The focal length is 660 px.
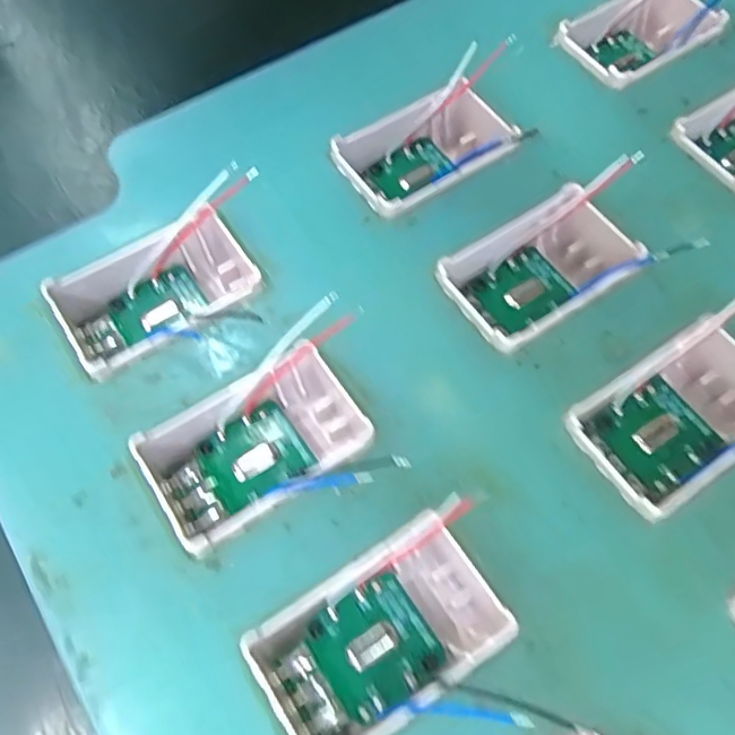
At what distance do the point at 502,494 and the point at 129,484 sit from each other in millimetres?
53

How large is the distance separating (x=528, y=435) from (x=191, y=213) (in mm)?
66

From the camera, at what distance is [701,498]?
3.67 inches

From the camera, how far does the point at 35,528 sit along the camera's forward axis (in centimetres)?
9.1

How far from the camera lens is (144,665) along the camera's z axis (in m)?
0.08

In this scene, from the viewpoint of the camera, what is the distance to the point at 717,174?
0.12m

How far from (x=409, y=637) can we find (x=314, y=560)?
18mm

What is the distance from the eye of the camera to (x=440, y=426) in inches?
3.89

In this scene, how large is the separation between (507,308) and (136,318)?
65 mm

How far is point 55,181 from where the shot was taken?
273 mm

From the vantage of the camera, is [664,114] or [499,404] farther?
[664,114]

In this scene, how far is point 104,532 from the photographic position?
0.299 ft

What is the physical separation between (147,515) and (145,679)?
0.02 meters

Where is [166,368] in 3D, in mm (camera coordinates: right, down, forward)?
(-31, 0, 103)

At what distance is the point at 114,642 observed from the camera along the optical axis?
0.09 meters

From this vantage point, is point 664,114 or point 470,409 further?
point 664,114

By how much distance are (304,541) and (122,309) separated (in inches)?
2.14

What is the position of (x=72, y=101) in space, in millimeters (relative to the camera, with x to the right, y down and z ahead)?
(-114, -103, 254)

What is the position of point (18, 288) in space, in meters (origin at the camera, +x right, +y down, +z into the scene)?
(-0.057, -0.013, 0.107)

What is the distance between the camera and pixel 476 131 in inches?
5.17
